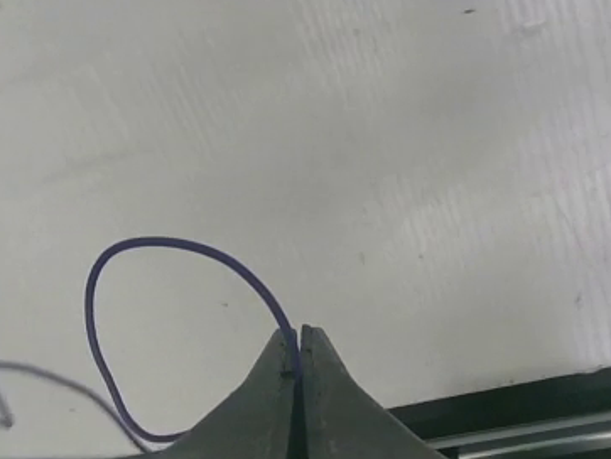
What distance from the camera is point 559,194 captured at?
0.290 metres

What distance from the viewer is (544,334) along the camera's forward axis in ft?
1.040

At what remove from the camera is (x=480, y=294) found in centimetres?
31.6

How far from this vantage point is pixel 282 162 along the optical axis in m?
0.310

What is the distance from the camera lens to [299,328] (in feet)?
1.129

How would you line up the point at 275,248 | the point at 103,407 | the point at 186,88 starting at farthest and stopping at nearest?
the point at 103,407, the point at 275,248, the point at 186,88

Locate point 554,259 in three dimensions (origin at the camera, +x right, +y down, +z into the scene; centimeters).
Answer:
(11.4, 1.4, 30.1)

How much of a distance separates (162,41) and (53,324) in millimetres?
179

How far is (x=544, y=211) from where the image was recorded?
0.964ft

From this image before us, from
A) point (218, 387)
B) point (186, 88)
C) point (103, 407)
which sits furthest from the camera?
point (103, 407)

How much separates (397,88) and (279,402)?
21.2 centimetres

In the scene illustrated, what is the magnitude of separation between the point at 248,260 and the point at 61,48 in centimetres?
13.4

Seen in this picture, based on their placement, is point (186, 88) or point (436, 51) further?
point (186, 88)

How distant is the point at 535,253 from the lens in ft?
0.992

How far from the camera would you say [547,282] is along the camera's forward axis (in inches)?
12.07

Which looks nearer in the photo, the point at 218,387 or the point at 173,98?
the point at 173,98

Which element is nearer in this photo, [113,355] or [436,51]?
[436,51]

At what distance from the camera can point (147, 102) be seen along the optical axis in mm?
313

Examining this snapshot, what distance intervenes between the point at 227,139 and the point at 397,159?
0.262ft

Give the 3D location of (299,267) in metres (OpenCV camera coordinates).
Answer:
(-0.003, 0.019, 0.330)

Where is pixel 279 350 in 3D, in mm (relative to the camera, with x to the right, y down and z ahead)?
(-5, 23, 127)

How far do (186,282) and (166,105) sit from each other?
9.3 cm

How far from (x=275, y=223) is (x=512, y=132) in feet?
0.384
